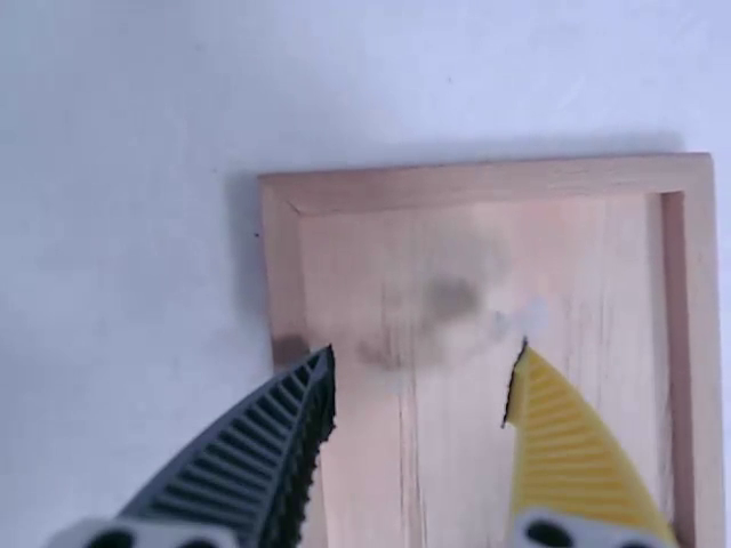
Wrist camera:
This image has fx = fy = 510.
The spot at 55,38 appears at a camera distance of 4.8 inches.
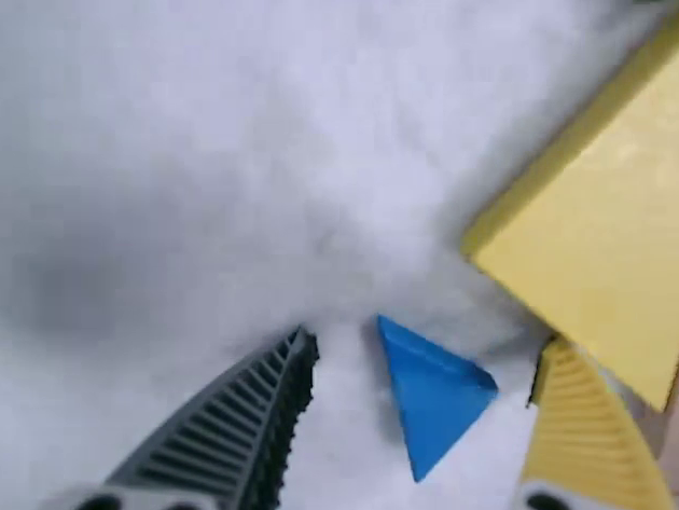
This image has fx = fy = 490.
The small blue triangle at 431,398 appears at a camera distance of 4.4 inches.
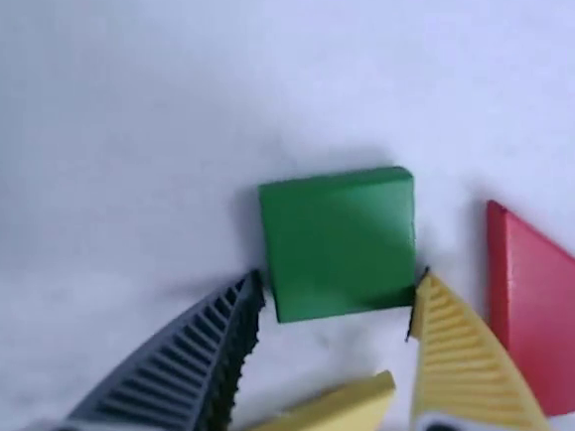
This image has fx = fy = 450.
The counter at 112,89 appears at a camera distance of 3.9 inches.
